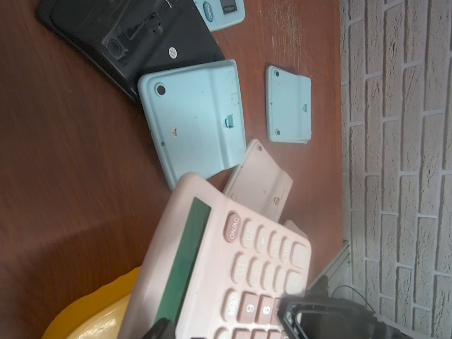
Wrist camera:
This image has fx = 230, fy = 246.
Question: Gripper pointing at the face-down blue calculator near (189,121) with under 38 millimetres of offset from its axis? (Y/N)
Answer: N

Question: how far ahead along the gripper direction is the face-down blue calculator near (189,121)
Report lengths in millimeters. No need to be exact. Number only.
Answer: 193

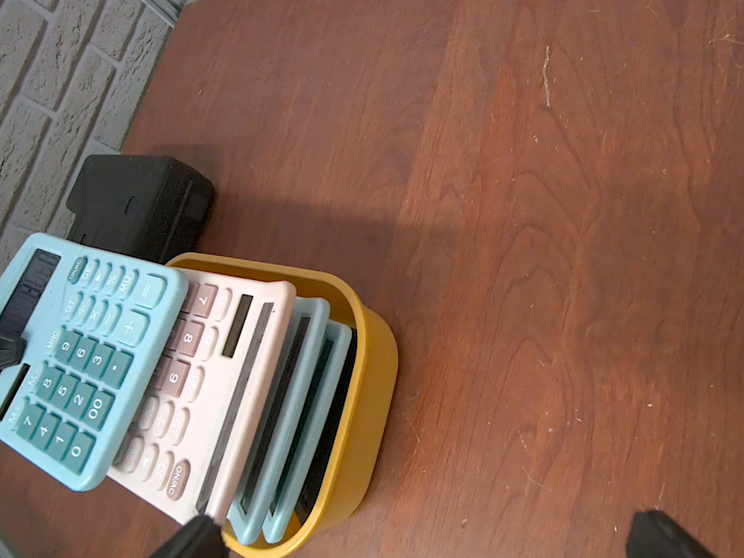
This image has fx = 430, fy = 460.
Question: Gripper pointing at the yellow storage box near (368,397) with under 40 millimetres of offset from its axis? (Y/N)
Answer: N

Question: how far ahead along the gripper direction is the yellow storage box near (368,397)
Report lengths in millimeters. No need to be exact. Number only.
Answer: 143

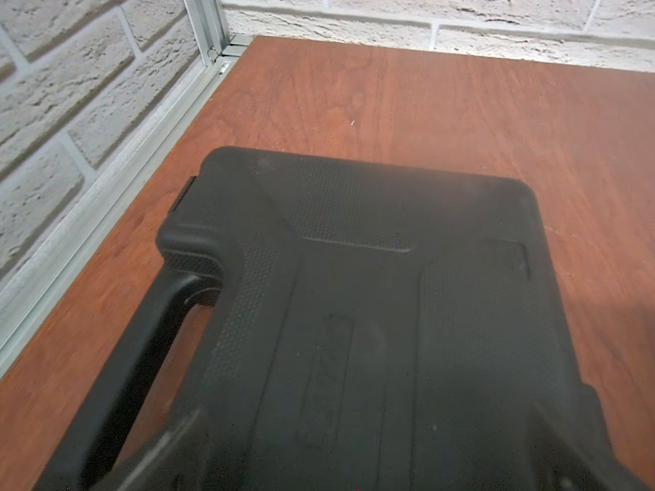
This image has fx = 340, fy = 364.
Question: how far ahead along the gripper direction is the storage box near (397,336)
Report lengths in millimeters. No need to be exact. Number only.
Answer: 34

